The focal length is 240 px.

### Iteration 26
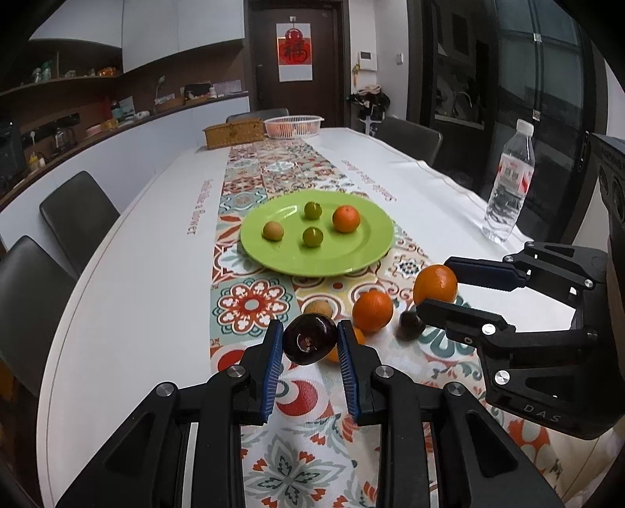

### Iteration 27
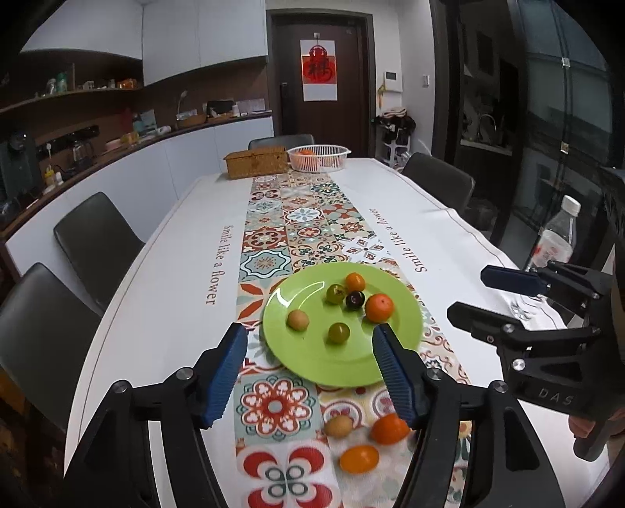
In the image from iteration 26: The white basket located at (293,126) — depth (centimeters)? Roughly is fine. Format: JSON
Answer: {"result_cm": 88}
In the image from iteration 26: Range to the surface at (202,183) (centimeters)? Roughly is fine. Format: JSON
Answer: {"result_cm": 56}
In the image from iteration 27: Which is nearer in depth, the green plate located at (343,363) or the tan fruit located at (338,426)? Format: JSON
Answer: {"result": "tan fruit"}
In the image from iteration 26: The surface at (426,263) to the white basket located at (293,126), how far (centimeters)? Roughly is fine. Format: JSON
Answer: {"result_cm": 85}
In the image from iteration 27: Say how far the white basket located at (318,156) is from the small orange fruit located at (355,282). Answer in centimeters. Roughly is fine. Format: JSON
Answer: {"result_cm": 66}
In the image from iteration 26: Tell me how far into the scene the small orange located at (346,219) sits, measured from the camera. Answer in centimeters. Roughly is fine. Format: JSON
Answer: {"result_cm": 33}
